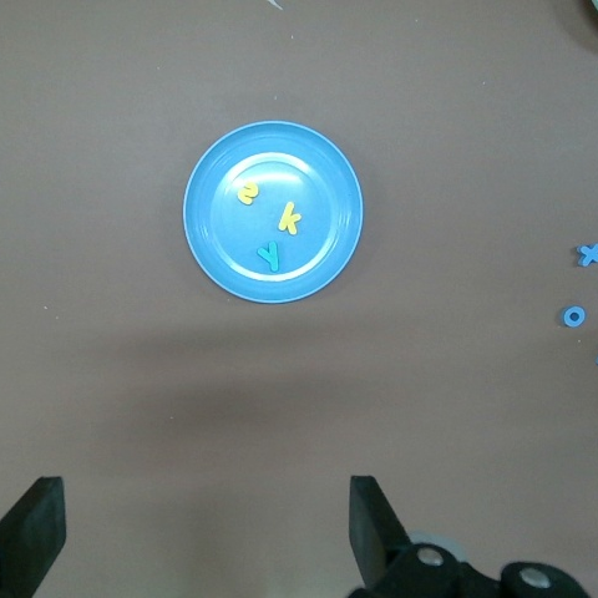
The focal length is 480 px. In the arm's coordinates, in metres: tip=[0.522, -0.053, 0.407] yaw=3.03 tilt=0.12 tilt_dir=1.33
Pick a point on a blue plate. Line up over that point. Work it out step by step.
Blue plate: pixel (273, 208)
Spot straight below the gripper: (235, 288)
Gap right in the image ≈ 0.044 m
Gap up in the image ≈ 0.089 m
Image right, in the arm's axes = (cos(yaw), sin(yaw)) = (cos(3.03), sin(3.03)) = (-0.994, 0.111)
Image up, in the arm's axes = (-sin(yaw), cos(yaw)) = (-0.111, -0.994)
Move = gap right × image right + gap up × image up = 0.044 × (-0.994, 0.111) + 0.089 × (-0.111, -0.994) = (-0.054, -0.084) m
Goal = tip + move = (0.522, -0.053) + (-0.054, -0.084) = (0.468, -0.137) m
Length of the move = √((-0.054)² + (-0.084)²) = 0.100 m
Lined up before moving (within 0.02 m)? 0.100 ≥ 0.02, so no
